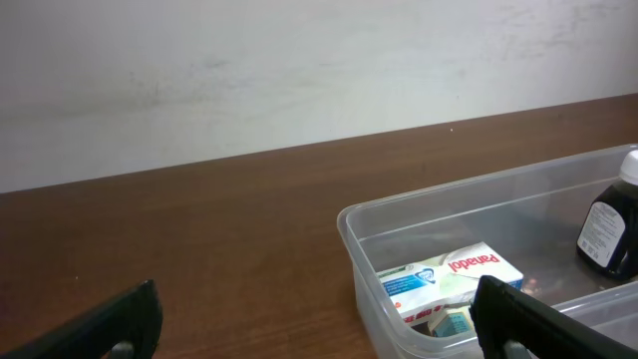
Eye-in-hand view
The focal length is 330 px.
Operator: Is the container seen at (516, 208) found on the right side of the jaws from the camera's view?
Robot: Yes
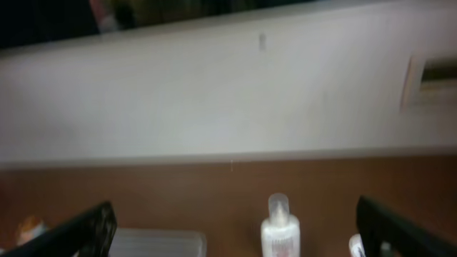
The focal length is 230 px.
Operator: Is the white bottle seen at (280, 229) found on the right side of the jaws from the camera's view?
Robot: Yes
